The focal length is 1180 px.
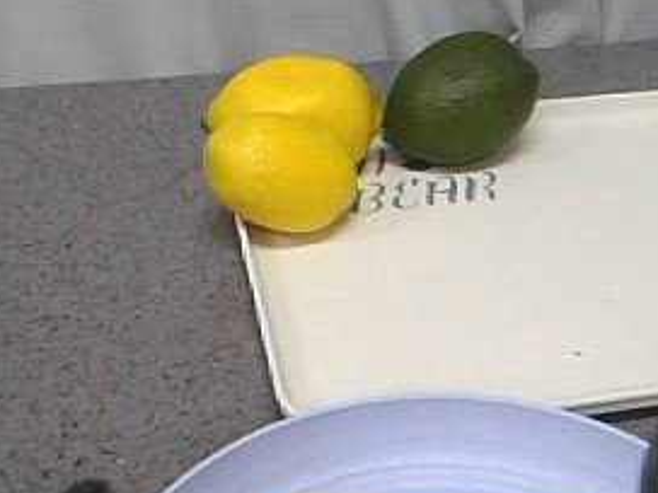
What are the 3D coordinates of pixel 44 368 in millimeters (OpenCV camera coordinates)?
(-119, 52, 507)

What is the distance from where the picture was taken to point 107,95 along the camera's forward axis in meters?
0.729

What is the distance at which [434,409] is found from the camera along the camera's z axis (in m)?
0.438

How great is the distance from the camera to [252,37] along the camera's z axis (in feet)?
2.479

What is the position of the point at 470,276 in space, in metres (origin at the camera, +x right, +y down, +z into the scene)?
(0.067, 0.014, 0.556)

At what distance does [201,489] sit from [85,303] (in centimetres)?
16.6

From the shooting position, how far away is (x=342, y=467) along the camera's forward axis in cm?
43.1

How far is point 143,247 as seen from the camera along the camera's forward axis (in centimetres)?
58.6

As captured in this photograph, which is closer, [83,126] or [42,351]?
[42,351]

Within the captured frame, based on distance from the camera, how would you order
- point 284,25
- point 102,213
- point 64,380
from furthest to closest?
point 284,25, point 102,213, point 64,380

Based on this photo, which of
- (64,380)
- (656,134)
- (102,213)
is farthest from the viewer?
(656,134)

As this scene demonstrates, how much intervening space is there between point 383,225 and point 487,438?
0.183m

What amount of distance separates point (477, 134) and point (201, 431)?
0.236 metres

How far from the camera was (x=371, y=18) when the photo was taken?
0.770m

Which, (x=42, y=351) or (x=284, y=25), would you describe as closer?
(x=42, y=351)

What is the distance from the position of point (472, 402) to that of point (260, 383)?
0.335 ft

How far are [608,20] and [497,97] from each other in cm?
21.9

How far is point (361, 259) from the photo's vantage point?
1.873 ft

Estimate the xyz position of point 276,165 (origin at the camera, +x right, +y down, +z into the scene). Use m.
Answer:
(-0.024, -0.037, 0.552)

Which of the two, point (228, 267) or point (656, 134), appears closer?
point (228, 267)

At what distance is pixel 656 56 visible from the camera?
77.7 cm

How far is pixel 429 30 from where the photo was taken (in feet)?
2.573

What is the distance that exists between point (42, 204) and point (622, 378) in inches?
12.23
